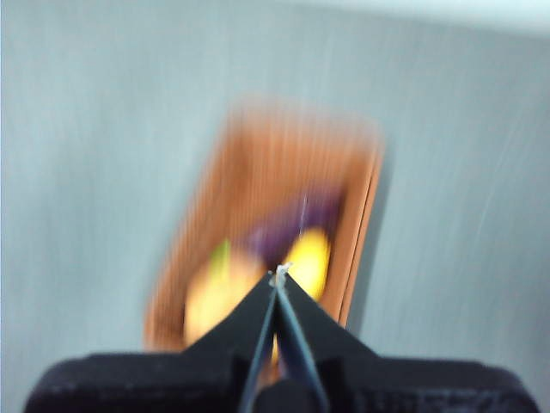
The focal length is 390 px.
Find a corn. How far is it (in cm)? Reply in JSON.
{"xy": [309, 259], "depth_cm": 41.0}
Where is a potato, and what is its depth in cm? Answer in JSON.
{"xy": [213, 297], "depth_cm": 38.5}
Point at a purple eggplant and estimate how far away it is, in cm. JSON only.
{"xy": [292, 225], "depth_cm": 43.8}
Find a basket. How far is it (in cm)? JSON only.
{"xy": [250, 164], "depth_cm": 52.1}
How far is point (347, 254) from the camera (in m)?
0.403
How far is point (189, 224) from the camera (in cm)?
42.6
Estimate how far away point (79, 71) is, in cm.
61.0
